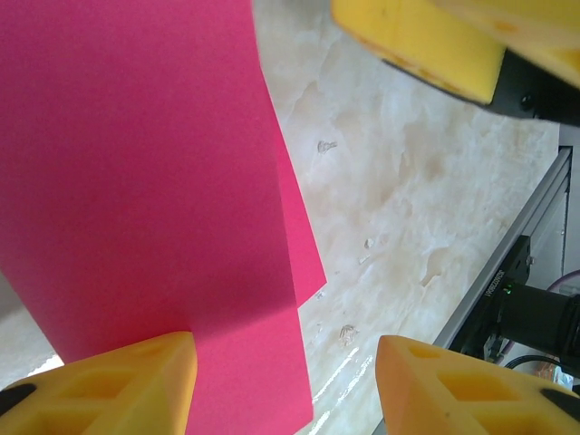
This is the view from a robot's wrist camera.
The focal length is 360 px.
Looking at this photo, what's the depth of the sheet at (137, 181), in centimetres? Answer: 6.9 centimetres
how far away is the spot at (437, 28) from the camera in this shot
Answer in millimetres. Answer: 94 millimetres
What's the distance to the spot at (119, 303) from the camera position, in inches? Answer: 3.1 inches
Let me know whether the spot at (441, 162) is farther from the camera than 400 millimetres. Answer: nope
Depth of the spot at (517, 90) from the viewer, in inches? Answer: 4.2 inches
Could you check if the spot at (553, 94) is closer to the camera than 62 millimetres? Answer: nope
